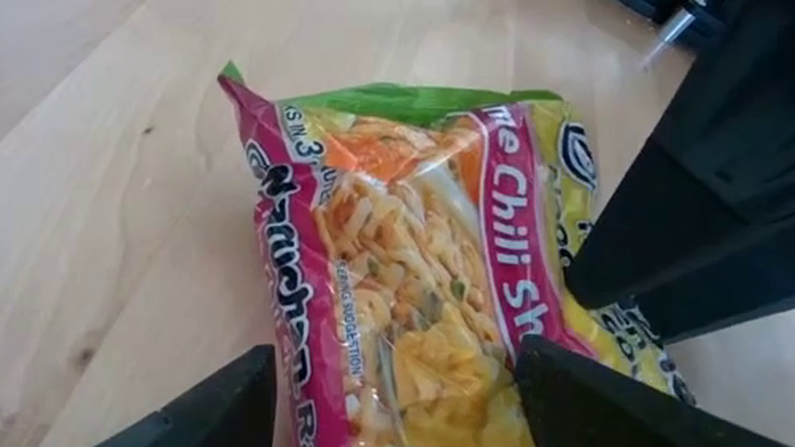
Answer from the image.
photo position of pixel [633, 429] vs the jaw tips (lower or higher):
lower
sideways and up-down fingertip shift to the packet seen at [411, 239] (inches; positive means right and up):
[0.1, 1.0]
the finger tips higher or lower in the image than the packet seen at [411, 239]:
lower
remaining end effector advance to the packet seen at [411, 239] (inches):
0.5
